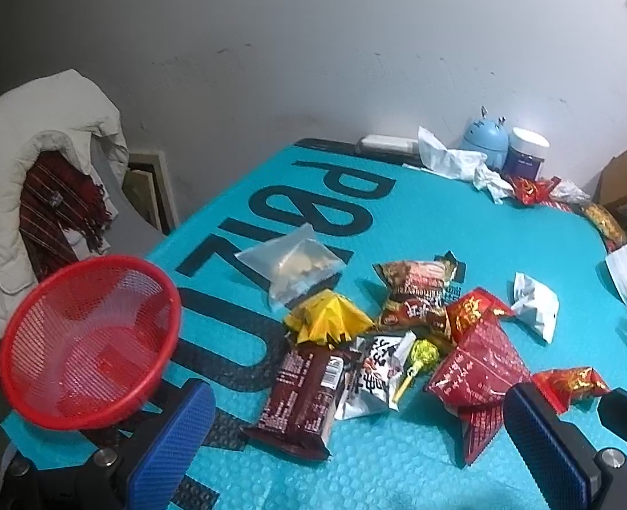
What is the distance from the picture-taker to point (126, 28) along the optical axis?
27.63 inches

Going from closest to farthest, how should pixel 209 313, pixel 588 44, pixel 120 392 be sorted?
1. pixel 120 392
2. pixel 209 313
3. pixel 588 44

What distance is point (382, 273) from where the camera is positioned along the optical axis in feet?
1.07

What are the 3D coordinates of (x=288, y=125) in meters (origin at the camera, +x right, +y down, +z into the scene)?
(-0.058, -0.281, 0.725)

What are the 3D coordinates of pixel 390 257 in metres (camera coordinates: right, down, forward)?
(0.088, 0.002, 0.394)

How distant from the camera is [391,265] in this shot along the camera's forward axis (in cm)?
32.2

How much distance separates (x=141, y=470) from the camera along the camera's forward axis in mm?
63

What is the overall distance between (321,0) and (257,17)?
14.4 centimetres

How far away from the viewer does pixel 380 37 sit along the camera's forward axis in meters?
0.55

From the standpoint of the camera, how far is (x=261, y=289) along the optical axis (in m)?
0.35

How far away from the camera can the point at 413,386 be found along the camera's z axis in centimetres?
26.3

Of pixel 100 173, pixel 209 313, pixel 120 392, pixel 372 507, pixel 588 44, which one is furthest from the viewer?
pixel 100 173

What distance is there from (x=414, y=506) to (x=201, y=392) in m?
0.18

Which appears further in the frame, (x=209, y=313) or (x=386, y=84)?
(x=386, y=84)

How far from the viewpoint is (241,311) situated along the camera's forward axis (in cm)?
33.0

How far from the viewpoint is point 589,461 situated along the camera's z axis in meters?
0.05

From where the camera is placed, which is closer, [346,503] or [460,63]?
[346,503]

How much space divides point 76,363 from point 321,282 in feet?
0.87

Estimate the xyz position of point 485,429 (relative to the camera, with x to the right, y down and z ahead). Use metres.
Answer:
(0.118, 0.121, 0.201)

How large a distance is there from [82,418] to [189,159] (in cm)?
81.8

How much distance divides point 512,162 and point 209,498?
0.63 m

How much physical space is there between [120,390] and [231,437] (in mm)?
112
